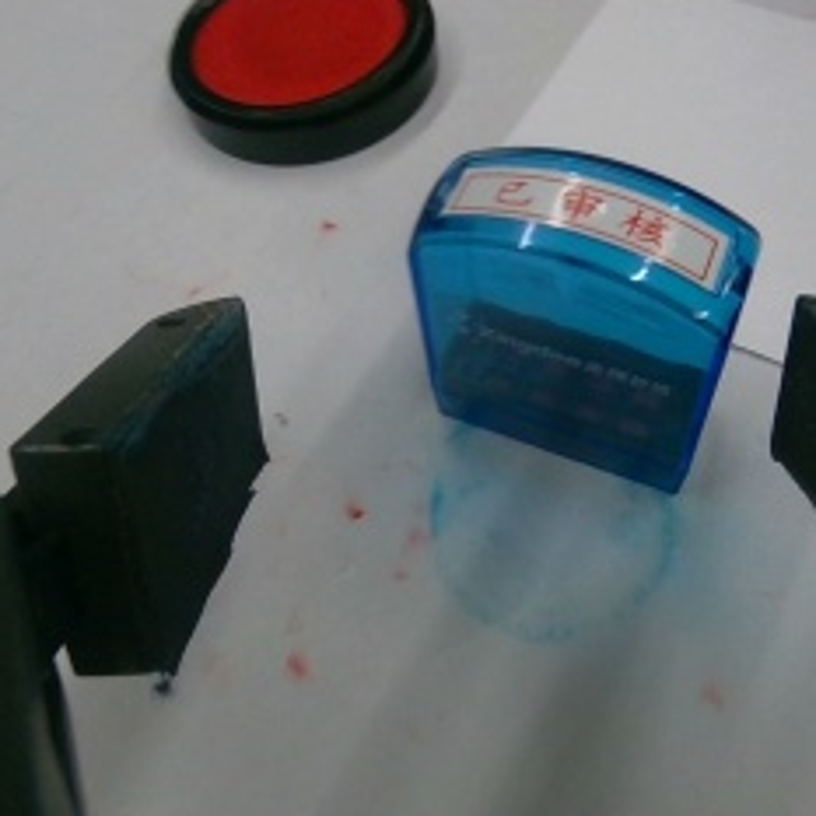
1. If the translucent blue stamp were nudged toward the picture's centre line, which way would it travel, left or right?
Left.
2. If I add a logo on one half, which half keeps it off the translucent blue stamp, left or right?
Left.
